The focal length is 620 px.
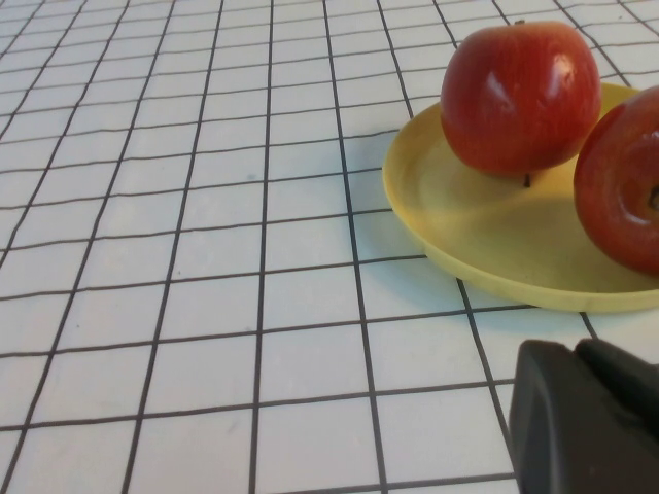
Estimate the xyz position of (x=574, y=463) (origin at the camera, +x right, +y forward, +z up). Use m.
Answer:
(0.030, 0.077, -0.026)

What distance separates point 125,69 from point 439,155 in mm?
290

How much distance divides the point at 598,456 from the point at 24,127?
1.559 feet

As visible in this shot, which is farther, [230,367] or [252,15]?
[252,15]

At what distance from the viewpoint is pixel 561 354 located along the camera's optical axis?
9.7cm

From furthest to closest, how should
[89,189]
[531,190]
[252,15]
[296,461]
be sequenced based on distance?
1. [252,15]
2. [89,189]
3. [531,190]
4. [296,461]

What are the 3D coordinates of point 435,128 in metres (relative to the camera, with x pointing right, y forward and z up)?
(0.066, 0.374, 0.076)

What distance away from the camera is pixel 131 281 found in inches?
12.72

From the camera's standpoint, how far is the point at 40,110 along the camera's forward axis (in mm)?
475

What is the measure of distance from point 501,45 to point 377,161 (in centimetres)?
10.3

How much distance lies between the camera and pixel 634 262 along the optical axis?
0.272 m

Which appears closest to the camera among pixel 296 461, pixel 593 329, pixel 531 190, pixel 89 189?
pixel 296 461

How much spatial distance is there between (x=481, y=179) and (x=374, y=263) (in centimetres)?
8.6

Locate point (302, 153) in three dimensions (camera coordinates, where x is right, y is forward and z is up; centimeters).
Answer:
(-1.5, 39.3, 6.4)

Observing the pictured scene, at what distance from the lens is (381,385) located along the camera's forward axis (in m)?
0.258

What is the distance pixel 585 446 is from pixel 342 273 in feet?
0.762

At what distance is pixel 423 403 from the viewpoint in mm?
250

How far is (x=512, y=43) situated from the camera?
0.978 ft

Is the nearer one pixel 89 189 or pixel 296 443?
pixel 296 443

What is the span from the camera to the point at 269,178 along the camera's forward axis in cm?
37.7

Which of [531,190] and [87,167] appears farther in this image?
[87,167]

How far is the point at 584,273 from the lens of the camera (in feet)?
0.950

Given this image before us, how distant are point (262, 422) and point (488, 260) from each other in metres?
0.133
